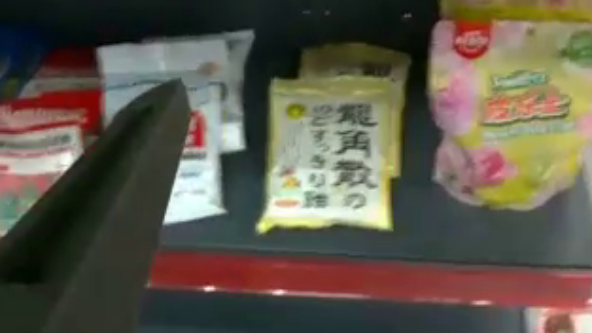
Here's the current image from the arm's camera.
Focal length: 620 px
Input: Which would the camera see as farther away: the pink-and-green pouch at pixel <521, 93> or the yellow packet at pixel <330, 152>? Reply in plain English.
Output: The farther one is the yellow packet.
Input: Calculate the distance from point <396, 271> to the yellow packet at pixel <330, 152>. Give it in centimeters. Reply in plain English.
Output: That's roughly 13.9 centimeters.
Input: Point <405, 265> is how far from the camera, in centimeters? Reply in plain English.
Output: I'd say 60.6 centimeters.
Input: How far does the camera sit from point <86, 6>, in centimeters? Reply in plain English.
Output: It's 78.3 centimeters away.
